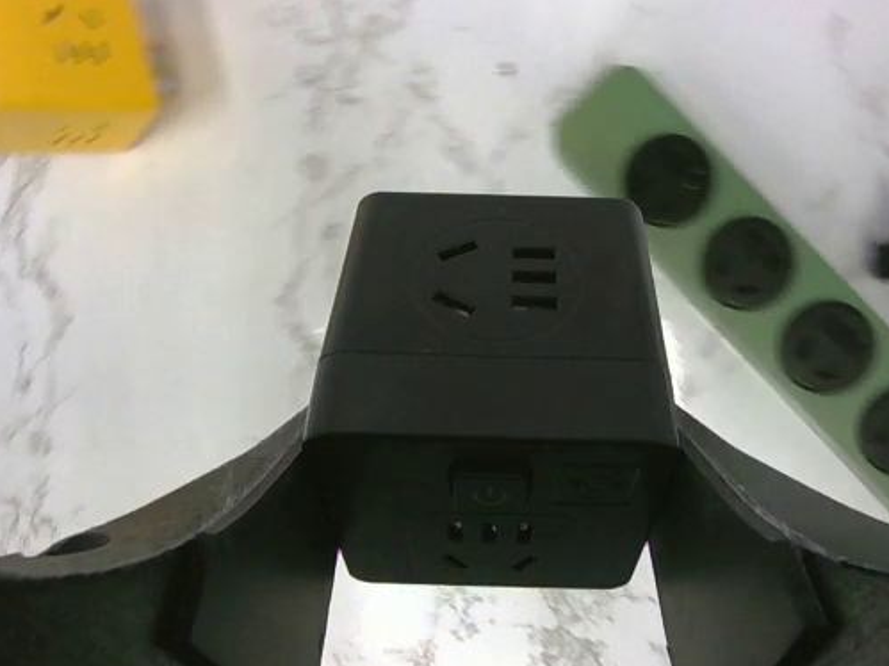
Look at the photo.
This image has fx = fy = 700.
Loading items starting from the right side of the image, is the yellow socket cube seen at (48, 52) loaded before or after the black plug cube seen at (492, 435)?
after

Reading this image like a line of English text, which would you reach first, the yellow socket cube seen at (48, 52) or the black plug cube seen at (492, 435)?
the yellow socket cube

